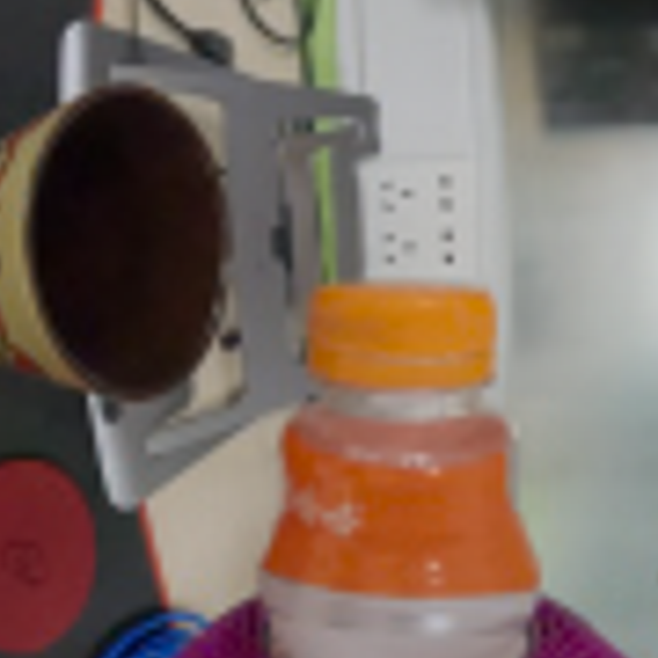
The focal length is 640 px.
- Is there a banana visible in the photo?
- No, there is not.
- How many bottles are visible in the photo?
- One bottle.
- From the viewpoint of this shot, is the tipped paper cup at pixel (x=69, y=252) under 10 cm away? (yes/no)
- no
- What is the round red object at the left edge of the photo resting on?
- The round red object is resting on a black surface.
